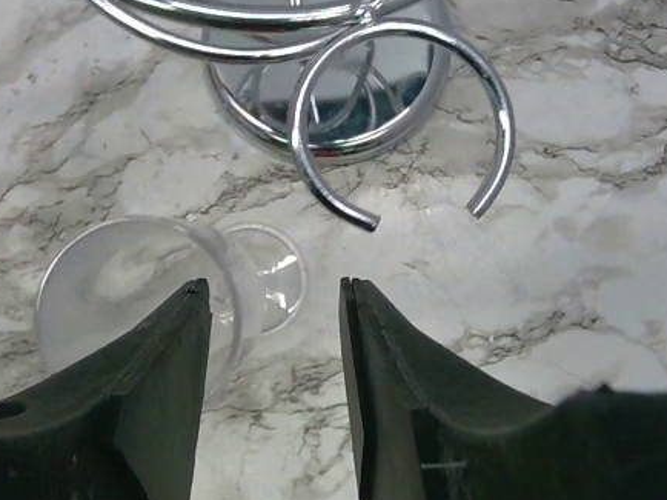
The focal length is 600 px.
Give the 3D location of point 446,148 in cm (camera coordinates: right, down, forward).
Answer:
(6.7, -6.1, 36.0)

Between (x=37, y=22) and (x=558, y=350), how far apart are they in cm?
37.4

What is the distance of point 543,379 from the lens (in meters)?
0.360

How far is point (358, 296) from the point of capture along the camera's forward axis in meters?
0.132

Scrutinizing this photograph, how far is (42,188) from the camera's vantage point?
14.12 inches

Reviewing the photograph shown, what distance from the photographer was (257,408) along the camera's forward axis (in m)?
0.359

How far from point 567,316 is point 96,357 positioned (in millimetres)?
316

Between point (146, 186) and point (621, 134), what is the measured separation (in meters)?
0.285

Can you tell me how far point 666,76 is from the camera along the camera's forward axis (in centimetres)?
36.0

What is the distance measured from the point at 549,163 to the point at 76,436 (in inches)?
13.45

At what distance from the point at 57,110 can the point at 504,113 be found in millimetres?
316

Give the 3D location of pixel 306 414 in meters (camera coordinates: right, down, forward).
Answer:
(-0.016, 0.096, 0.359)

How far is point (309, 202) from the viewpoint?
1.178 ft

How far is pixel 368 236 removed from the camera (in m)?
0.359

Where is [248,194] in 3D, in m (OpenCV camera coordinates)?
(-0.051, -0.033, 0.359)

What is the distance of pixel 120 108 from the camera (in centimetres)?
35.9

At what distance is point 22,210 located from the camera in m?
0.359

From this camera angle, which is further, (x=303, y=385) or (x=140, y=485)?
(x=303, y=385)

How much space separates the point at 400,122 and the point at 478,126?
51 mm

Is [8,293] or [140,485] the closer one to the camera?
[140,485]
